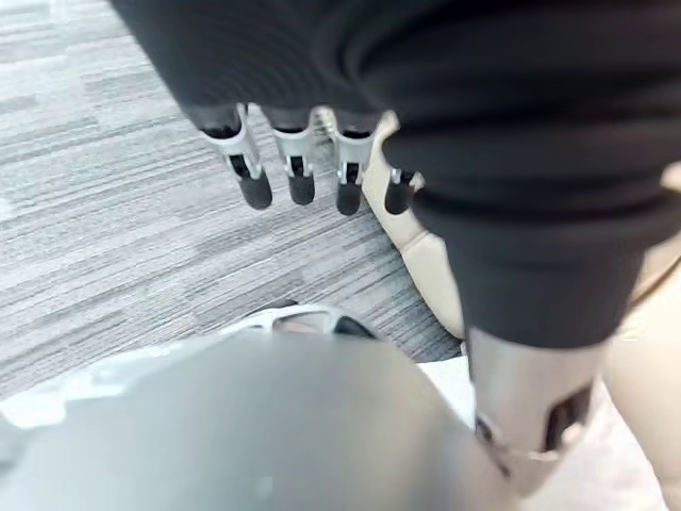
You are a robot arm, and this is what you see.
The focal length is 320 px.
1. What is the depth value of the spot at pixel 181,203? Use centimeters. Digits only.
58.6
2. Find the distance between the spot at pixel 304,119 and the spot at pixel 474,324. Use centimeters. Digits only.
8.3
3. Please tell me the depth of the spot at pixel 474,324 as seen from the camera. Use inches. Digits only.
2.4
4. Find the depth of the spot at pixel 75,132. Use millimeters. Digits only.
561
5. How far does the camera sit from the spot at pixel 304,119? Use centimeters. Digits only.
10.6
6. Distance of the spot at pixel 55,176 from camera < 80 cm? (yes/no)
Yes
